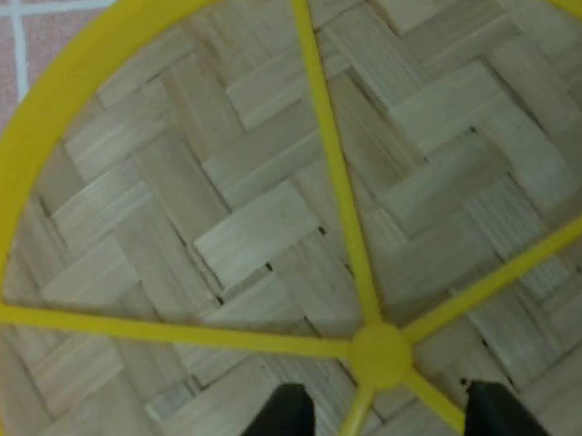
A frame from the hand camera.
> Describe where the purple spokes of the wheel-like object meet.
The spokes are yellow, not purple, and they meet at a round hub.
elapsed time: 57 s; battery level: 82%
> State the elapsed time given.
57 s
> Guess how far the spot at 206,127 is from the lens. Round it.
Approximately 0.19 meters.
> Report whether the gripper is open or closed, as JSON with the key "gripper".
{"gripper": "open"}
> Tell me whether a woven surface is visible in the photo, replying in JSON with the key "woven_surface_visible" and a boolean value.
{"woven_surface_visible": true}
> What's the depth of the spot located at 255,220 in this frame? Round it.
Approximately 0.18 meters.
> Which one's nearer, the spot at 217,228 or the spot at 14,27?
The spot at 217,228.
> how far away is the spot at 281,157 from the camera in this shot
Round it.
Approximately 0.18 meters.
